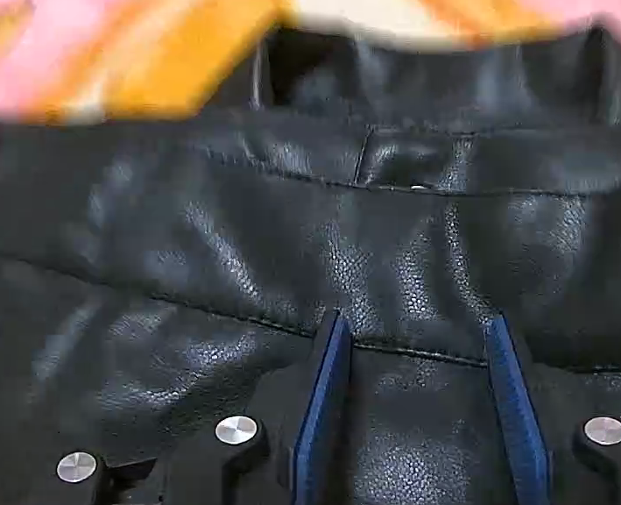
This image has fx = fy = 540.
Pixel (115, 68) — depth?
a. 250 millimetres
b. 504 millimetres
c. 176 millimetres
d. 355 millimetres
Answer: a
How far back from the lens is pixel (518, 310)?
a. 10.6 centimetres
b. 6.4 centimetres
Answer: a
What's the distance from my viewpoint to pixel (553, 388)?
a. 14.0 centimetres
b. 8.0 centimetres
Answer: b
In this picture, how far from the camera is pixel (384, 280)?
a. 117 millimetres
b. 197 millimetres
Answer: a
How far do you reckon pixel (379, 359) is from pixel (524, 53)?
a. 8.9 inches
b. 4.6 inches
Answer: b
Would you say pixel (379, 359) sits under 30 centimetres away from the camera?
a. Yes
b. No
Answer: a
